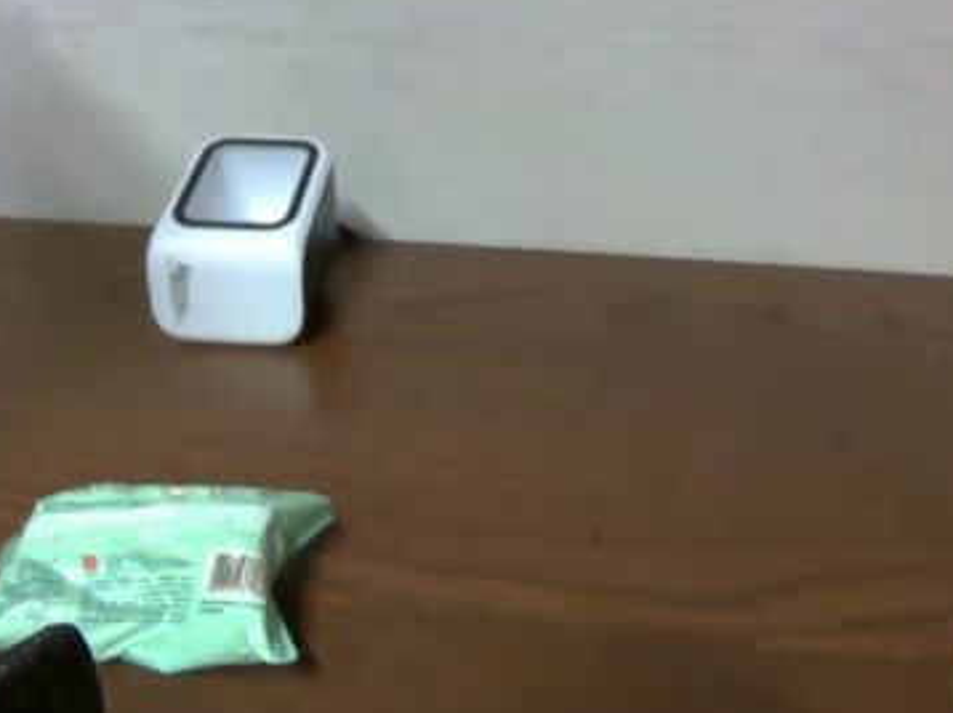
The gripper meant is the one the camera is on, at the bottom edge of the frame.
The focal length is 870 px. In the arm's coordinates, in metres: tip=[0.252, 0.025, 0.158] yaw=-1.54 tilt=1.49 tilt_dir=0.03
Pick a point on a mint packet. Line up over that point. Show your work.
Mint packet: at (139, 562)
Spot straight below the gripper: below the image
Error right in the image ~ -0.129 m
Error up in the image ~ 0.163 m
Image right, in the arm's axes = (cos(yaw), sin(yaw)) = (cos(-1.54), sin(-1.54)) = (0.031, -1.000)
Image up, in the arm's axes = (-sin(yaw), cos(yaw)) = (1.000, 0.031)
Move = error right * image right + error up * image up = -0.129 * (0.031, -1.000) + 0.163 * (1.000, 0.031) = (0.159, 0.134) m
Target = tip + move = (0.252, 0.025) + (0.159, 0.134) = (0.411, 0.159) m
Length of the move = sqrt(0.159**2 + 0.134**2) = 0.208 m
Already lined up (within 0.02 m)? 0.208 >= 0.02, so no
